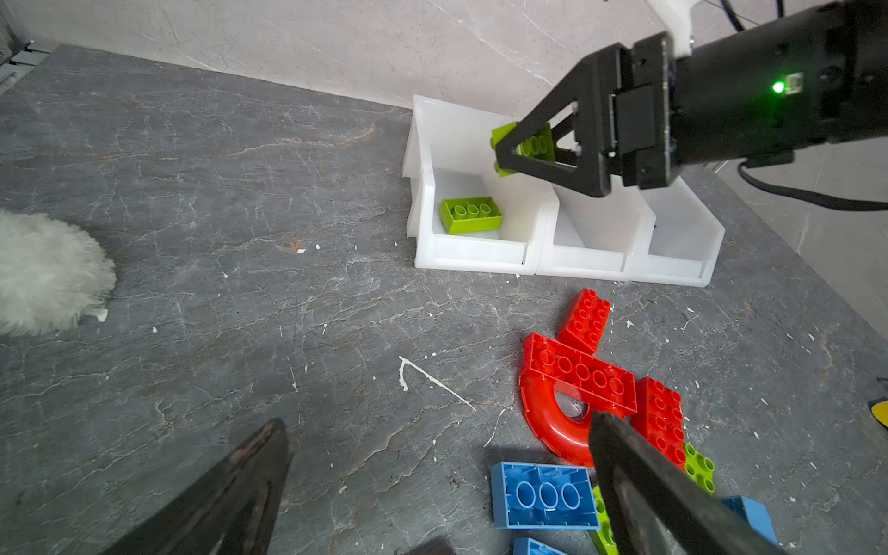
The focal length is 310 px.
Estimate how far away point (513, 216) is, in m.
0.329
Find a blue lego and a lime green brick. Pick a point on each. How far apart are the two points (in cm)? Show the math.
Blue lego: pixel (541, 494), depth: about 20.4 cm
Lime green brick: pixel (466, 214), depth: about 33.3 cm
Difference in the image plane: about 19.5 cm
Depth difference = 33.3 - 20.4 = 12.9 cm
Total distance = sqrt(difference in the image plane^2 + depth difference^2) = sqrt(19.5^2 + 12.9^2) = 23.4 cm
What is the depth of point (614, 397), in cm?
25.8
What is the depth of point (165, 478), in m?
0.170
